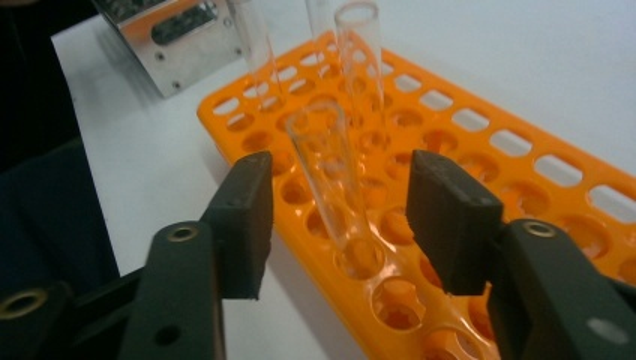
> Which of the spot at x=504, y=47 and the tilted tube @ x=330, y=173 is at the greater distance from the camera? Reply in plain English.
Probably the spot at x=504, y=47.
> In this photo, does the spot at x=366, y=254 lie less than 30 cm from the point the shot was taken from? Answer yes or no.
Yes
> does the spot at x=35, y=137 sit further than 220 cm away from the lens
Answer yes or no.
No
> Seen from the camera, which is farther off, the spot at x=284, y=113 or the spot at x=345, y=17? Reply in plain English.
The more distant is the spot at x=284, y=113.
> how far is it the spot at x=152, y=225 to the tilted tube @ x=330, y=173
Use cm. Reply in plain English.
17.6 cm or so.
> Which is nearer in depth, the spot at x=152, y=225 or the spot at x=582, y=303? Reply in plain English.
The nearer one is the spot at x=582, y=303.
> Between the spot at x=284, y=113 and the spot at x=345, y=17, how far is it? Use cm. Reply in plain English.
About 8.5 cm.
